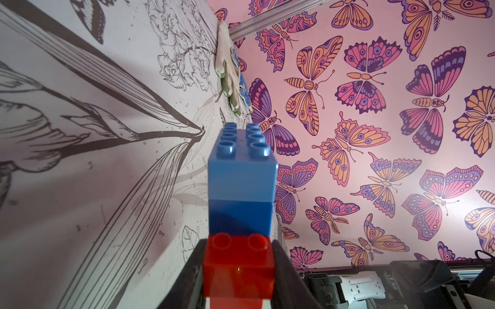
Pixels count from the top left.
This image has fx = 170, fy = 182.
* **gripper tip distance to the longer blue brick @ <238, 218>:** 2.0 centimetres
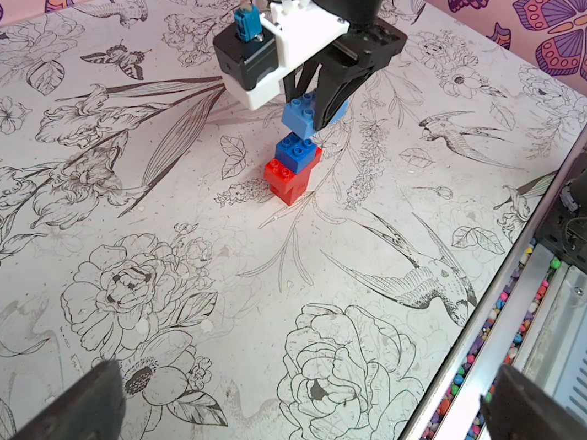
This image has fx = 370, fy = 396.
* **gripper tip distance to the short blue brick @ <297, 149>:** 29.9 centimetres
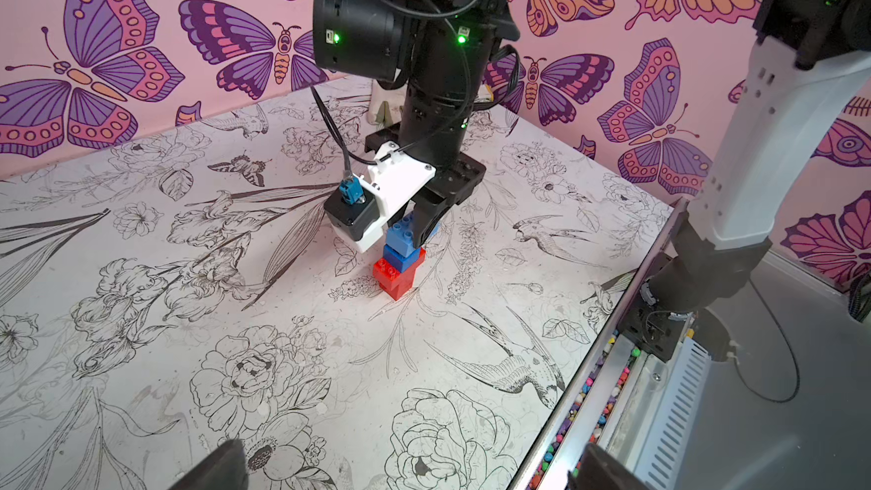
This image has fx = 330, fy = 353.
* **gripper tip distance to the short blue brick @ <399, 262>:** 29.7 centimetres
